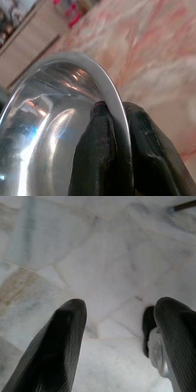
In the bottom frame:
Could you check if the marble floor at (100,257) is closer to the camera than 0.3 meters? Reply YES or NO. NO
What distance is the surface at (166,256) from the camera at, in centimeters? 64.5 centimeters
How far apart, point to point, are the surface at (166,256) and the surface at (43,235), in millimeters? 586 millimeters
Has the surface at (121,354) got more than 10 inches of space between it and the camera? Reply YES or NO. YES
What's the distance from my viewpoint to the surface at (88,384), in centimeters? 68.6 centimeters
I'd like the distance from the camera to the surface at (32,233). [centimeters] 85.1 centimeters
